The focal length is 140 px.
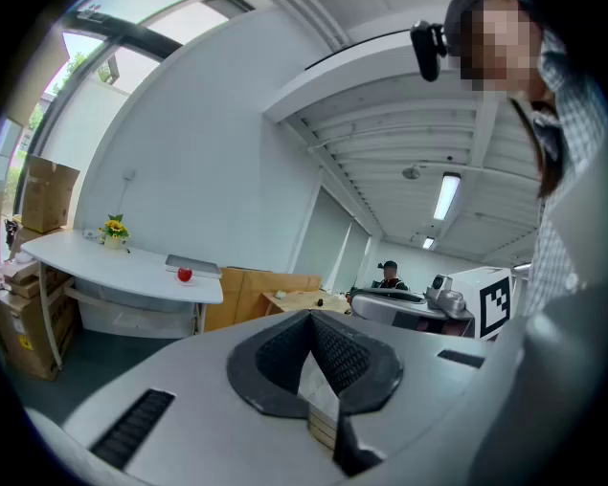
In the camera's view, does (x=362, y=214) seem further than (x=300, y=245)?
Yes

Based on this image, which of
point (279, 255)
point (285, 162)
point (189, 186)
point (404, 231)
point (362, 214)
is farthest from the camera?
point (404, 231)

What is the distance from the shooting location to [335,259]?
11.083 ft

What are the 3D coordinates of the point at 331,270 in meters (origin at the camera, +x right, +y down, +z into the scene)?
(0.660, 0.651, 3.360)

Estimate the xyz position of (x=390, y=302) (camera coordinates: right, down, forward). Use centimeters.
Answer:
(9.3, 6.5, 13.6)

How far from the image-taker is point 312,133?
1654 millimetres

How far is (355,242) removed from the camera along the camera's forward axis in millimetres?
4012

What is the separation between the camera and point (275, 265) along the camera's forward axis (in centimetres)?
184.6

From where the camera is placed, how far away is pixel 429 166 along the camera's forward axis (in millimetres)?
1393

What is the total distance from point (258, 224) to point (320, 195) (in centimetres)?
137.4

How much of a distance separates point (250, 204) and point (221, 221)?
345 mm

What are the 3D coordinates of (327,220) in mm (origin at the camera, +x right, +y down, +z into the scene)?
(471, -444, 2792)

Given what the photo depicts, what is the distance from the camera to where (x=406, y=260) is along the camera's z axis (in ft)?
14.166

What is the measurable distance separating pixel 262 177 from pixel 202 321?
4.620 ft

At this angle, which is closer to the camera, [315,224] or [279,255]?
[279,255]

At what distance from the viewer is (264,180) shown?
1.470 meters

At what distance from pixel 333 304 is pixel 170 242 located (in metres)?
2.131

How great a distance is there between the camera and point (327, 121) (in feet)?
4.640

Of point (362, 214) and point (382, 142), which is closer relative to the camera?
point (382, 142)

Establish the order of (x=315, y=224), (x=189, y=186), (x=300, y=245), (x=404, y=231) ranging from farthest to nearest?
1. (x=404, y=231)
2. (x=315, y=224)
3. (x=300, y=245)
4. (x=189, y=186)

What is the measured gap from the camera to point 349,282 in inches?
171.54

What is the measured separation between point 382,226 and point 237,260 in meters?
4.438

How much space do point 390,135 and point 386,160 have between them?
0.453 meters
